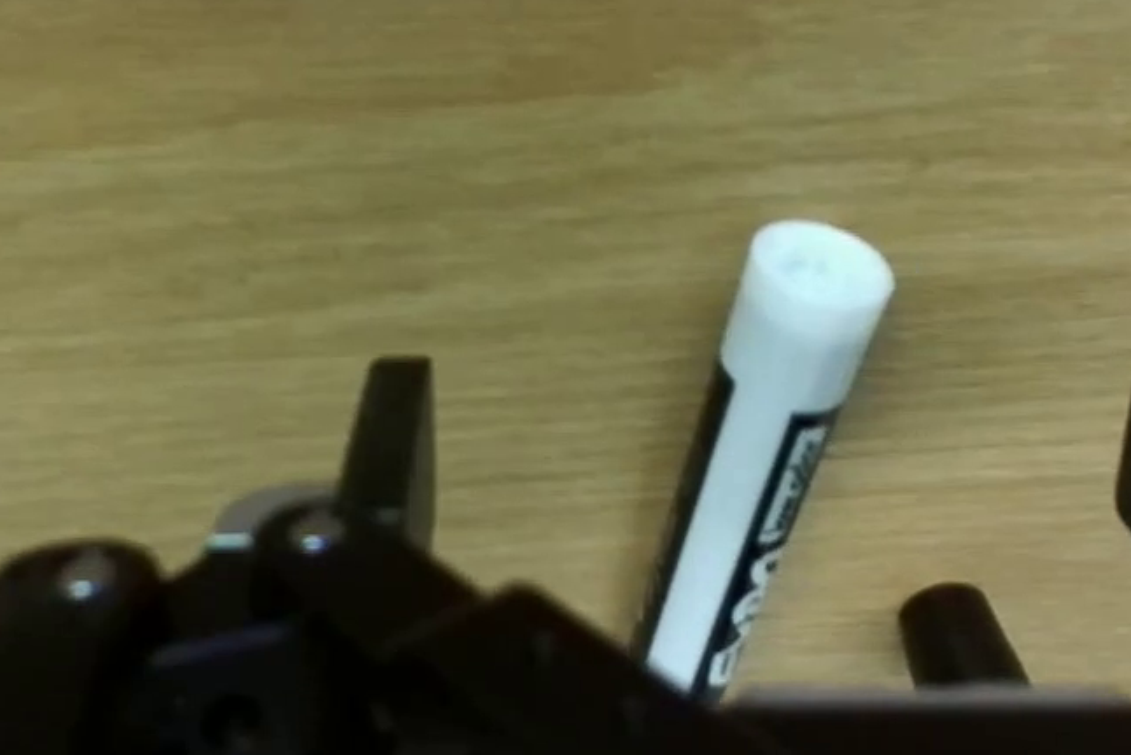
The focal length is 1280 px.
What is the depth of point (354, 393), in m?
0.183
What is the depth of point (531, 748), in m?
0.083
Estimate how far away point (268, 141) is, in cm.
15.9
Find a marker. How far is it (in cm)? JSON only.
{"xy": [814, 279], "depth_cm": 16.4}
